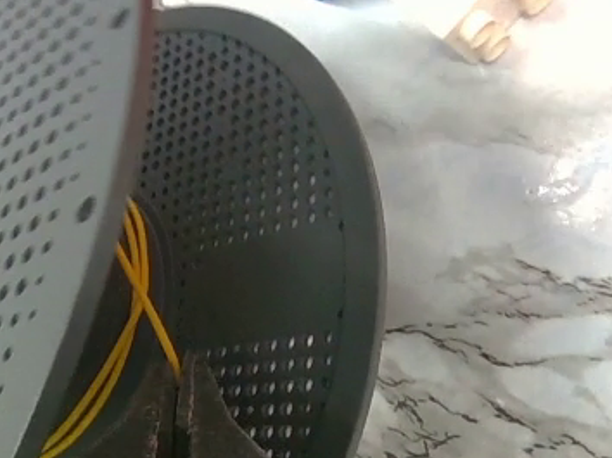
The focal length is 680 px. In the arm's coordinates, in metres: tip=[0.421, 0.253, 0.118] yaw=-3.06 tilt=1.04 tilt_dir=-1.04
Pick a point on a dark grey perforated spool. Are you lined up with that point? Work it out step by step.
Dark grey perforated spool: pixel (260, 184)
Going straight down, the gripper lands at: (368, 347)
Offset right in the image ~ 0.008 m (measured in the arm's xy plane; from this camera angle, the point appears left of the landing spot)
Offset up in the image ~ 0.044 m
Image right, in the arm's axes = (cos(yaw), sin(yaw)) = (cos(-3.06), sin(-3.06)) = (-0.997, -0.082)
Image up, in the arm's axes = (-sin(yaw), cos(yaw)) = (0.082, -0.997)
Move = offset right * image right + offset up * image up = 0.008 * (-0.997, -0.082) + 0.044 * (0.082, -0.997) = (-0.004, -0.045) m
Goal = tip + move = (0.421, 0.253) + (-0.004, -0.045) = (0.417, 0.208) m
Distance to move = sqrt((-0.004)**2 + (-0.045)**2) = 0.045 m
Lined up (within 0.02 m)? 0.045 >= 0.02, so no
